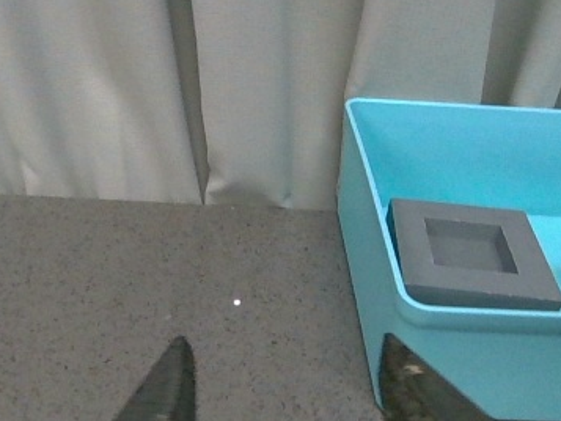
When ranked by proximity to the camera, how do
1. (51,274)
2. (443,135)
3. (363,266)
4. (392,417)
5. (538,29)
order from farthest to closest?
(443,135), (538,29), (51,274), (363,266), (392,417)

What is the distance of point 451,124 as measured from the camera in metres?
0.54

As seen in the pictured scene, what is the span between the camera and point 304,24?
1.609 feet

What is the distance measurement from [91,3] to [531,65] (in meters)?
0.35

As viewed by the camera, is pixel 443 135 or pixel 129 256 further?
pixel 443 135

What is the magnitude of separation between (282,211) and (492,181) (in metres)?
0.19

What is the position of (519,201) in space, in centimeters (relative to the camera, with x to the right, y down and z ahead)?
(21.2, -0.7, 58.6)

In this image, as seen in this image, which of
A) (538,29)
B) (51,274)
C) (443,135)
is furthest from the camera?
(443,135)

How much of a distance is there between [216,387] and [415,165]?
0.881 feet

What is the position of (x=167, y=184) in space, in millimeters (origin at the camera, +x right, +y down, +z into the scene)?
(-102, -23, 557)

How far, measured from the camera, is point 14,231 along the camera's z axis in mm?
511

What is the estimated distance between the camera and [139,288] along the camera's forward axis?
468mm

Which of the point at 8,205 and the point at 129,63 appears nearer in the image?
the point at 129,63

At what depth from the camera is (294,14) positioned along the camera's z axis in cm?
48.2

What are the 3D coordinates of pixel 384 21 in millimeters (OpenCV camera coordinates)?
(75, -139, 479)

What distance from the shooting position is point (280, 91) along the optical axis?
504mm

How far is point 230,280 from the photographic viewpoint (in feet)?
1.59

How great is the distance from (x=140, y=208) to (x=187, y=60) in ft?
0.46

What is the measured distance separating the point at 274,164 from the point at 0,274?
241 mm

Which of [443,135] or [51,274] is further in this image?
[443,135]

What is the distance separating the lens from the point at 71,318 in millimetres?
435

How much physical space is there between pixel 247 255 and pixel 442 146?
0.619 feet

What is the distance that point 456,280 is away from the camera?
14.68 inches
